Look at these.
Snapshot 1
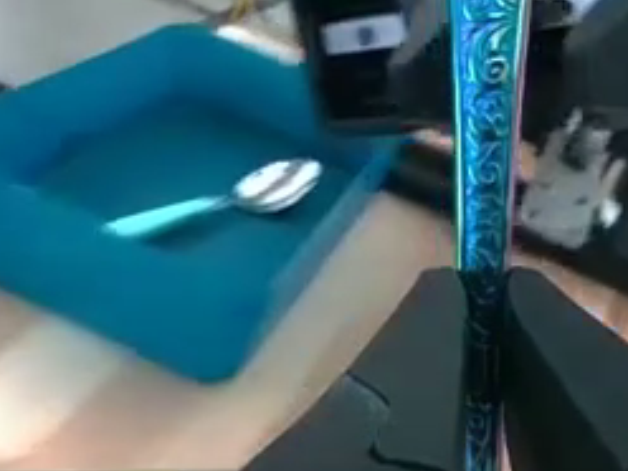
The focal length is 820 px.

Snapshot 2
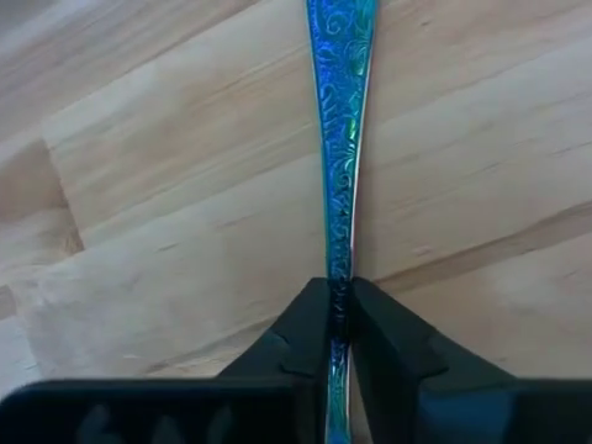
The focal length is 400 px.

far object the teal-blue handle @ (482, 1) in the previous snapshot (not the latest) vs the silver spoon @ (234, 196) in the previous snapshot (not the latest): The silver spoon.
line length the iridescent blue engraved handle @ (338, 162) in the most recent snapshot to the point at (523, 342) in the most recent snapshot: 6 cm.
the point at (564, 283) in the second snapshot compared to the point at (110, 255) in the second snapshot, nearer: The point at (564, 283) in the second snapshot.
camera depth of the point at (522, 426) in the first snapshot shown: 8 cm.
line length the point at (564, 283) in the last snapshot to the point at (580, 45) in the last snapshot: 5 cm.
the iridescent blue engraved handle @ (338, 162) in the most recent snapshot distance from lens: 9 cm.
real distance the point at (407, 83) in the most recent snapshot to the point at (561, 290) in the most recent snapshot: 6 cm.
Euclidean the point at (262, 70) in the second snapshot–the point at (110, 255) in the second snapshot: 7 cm.
